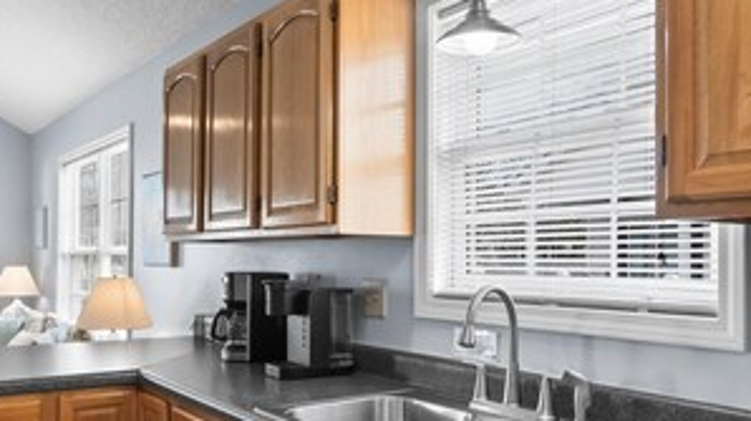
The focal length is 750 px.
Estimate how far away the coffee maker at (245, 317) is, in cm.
285.9
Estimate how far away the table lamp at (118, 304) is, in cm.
337.4
